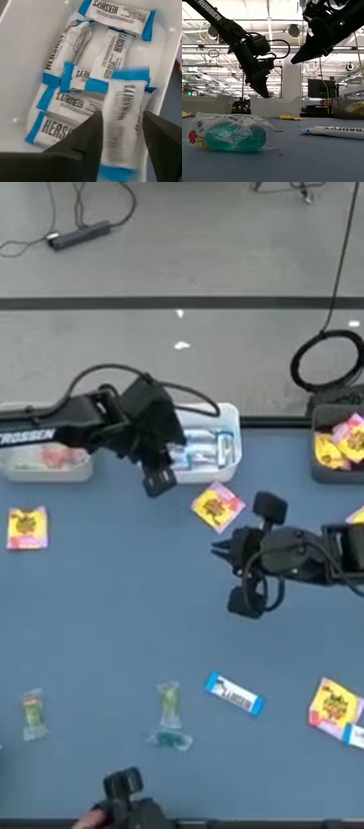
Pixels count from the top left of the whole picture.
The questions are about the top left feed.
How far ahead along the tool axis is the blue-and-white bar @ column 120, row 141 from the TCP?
0.4 inches
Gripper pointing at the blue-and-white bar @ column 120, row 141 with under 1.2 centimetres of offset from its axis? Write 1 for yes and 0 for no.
0
